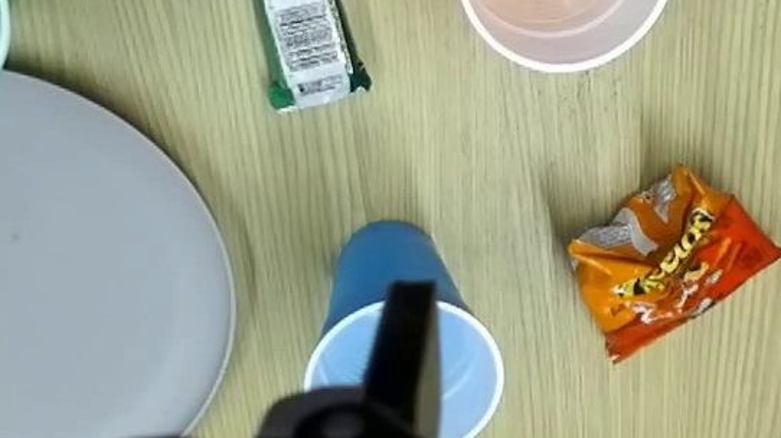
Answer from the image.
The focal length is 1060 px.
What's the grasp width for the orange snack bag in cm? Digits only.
10.4
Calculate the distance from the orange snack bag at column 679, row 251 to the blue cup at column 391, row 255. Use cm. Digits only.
16.0
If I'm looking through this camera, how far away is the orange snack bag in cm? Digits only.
59.2
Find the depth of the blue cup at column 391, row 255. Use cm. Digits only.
56.5
